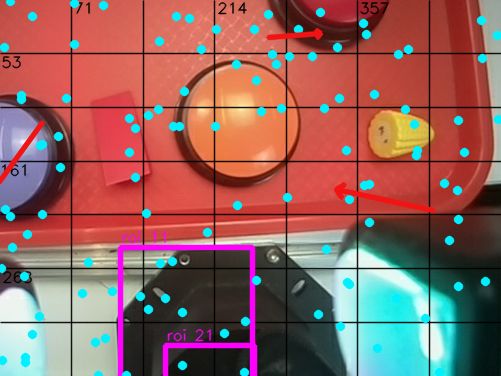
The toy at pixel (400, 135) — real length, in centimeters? about 4.5 cm
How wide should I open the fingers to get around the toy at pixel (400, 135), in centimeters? about 3.0 cm
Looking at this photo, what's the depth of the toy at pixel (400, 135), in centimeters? about 27.0 cm
